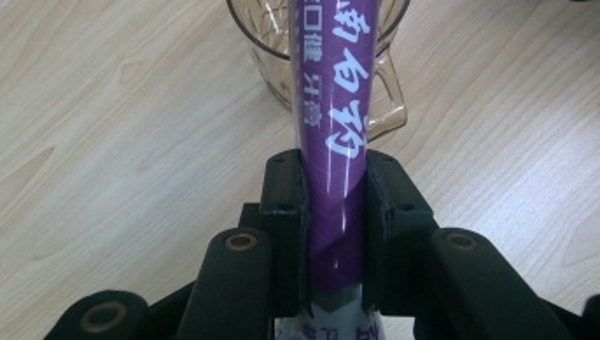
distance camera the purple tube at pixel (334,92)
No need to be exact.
approx. 8 centimeters
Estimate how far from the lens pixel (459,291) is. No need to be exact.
approx. 6 centimeters
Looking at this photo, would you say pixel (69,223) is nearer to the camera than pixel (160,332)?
no
